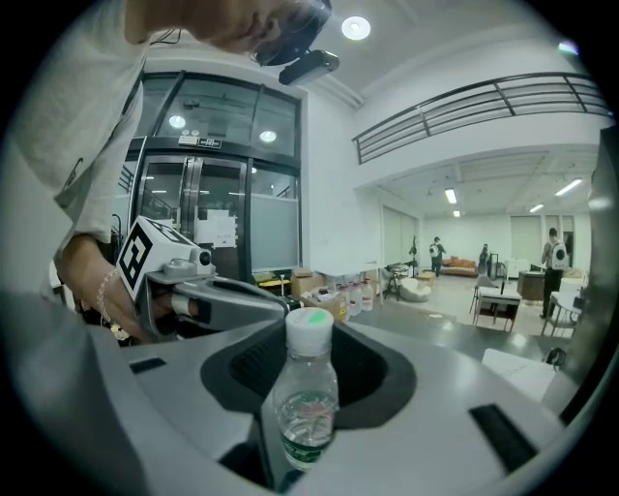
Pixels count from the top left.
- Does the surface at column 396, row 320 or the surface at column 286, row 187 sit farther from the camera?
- The surface at column 286, row 187
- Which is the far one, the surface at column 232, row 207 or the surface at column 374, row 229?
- The surface at column 374, row 229
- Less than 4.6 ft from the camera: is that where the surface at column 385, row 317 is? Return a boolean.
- False
